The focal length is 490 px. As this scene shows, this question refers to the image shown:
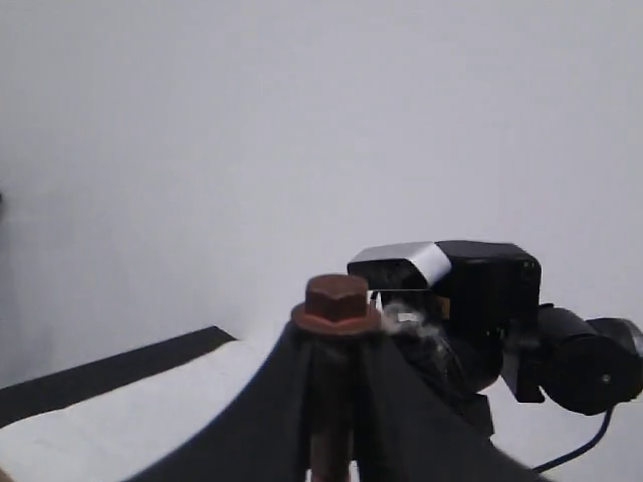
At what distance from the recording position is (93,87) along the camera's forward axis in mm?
703

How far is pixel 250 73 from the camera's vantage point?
25.57 inches

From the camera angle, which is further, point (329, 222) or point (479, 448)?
point (329, 222)

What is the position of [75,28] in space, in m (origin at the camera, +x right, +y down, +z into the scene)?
(-0.343, -0.266, 0.697)

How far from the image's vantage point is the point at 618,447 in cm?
52.8

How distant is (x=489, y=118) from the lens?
58.1 centimetres

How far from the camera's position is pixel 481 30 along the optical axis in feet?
1.882

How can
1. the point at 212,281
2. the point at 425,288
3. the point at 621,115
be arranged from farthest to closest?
the point at 212,281
the point at 621,115
the point at 425,288

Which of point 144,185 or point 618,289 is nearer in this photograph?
point 618,289

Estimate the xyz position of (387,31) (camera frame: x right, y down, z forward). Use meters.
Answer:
(0.078, -0.226, 0.600)

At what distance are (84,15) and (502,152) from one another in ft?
1.923

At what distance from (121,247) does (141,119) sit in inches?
7.35

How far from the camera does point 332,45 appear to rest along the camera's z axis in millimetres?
618

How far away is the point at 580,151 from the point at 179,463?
599 millimetres

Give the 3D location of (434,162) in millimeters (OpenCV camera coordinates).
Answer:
(136, -69, 602)

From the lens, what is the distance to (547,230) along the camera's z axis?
0.578 metres

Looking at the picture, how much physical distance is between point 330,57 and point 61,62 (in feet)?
1.274

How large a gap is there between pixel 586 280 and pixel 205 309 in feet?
1.607

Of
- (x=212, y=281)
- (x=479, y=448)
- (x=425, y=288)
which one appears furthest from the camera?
(x=212, y=281)

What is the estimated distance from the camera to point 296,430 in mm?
73

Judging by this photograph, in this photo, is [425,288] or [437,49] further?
[437,49]

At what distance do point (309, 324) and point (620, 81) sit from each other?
57.3cm

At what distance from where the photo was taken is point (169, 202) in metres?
0.699
